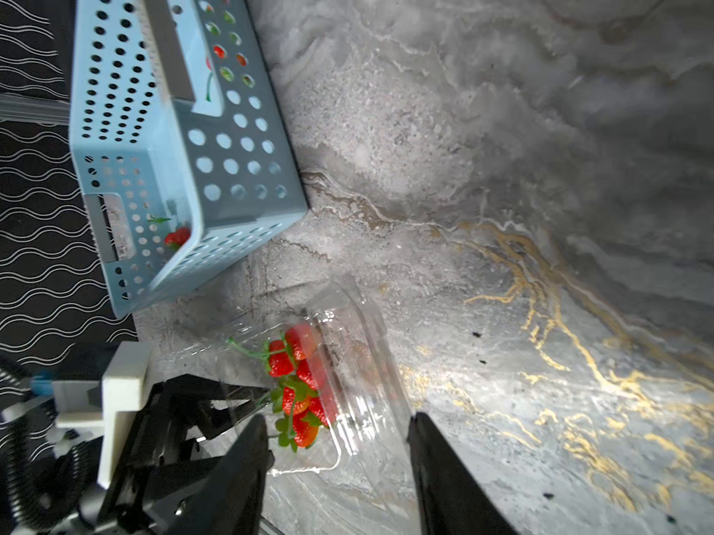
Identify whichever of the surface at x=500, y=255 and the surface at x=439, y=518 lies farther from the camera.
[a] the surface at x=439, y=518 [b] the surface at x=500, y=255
b
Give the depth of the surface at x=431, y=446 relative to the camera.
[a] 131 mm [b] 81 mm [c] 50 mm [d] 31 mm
b
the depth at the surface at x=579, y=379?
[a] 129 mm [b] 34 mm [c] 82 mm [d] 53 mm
a
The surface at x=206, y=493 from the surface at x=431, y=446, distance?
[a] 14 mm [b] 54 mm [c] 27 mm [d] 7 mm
b
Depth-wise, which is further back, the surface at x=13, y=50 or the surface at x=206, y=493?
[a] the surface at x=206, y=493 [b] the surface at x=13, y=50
b
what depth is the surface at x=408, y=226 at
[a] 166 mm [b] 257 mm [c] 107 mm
a
